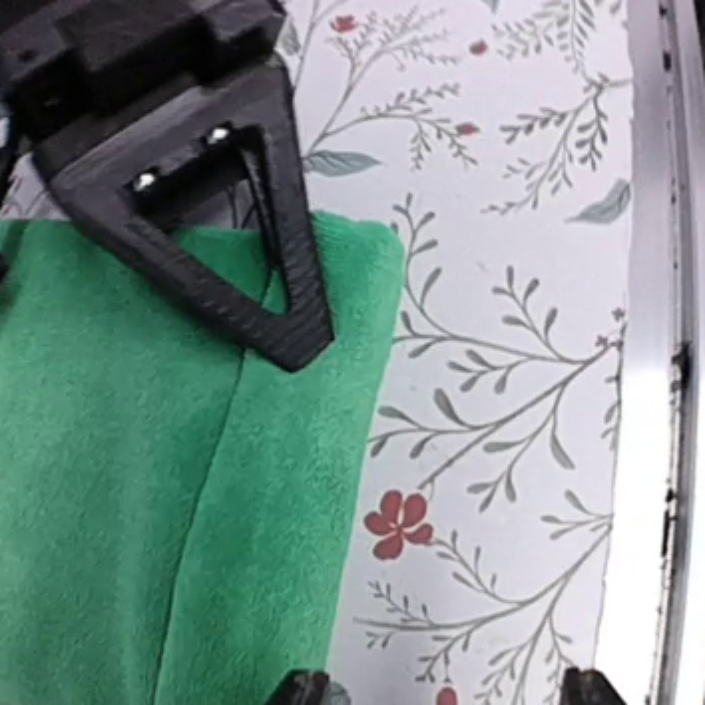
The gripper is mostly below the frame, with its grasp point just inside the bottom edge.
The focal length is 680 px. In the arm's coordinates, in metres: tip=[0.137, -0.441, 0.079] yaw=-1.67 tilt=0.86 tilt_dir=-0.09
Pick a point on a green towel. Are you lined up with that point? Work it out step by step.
Green towel: at (96, 548)
Going straight down, the gripper lands at: (450, 673)
Error right in the image ≈ -0.093 m
Error up in the image ≈ 0.028 m
Image right, in the arm's axes = (cos(yaw), sin(yaw)) = (cos(-1.67), sin(-1.67)) = (-0.099, -0.995)
Image up, in the arm's axes = (-sin(yaw), cos(yaw)) = (0.995, -0.099)
Move = error right * image right + error up * image up = -0.093 * (-0.099, -0.995) + 0.028 * (0.995, -0.099) = (0.037, 0.090) m
Target = tip + move = (0.137, -0.441) + (0.037, 0.090) = (0.174, -0.351) m
Length of the move = sqrt(0.037^2 + 0.090^2) = 0.097 m
Lined up (within 0.02 m)? 0.097 >= 0.02, so no
